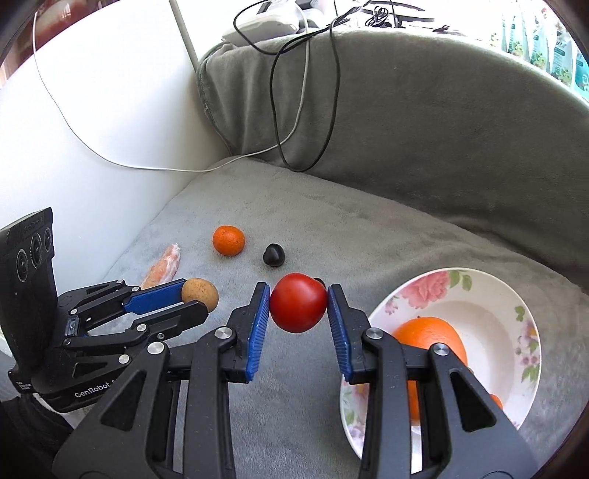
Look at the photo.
Q1. How wide is the red tomato near (299, 298) where the fingers would close on it? A rough figure will do. Answer in a sentence.
A1. The red tomato near (299, 298) is roughly 3 cm across.

Q2. The red tomato near (299, 298) — depth? A rough figure will do. Answer in a sentence.
A2. The distance from the camera to the red tomato near (299, 298) is 11 cm.

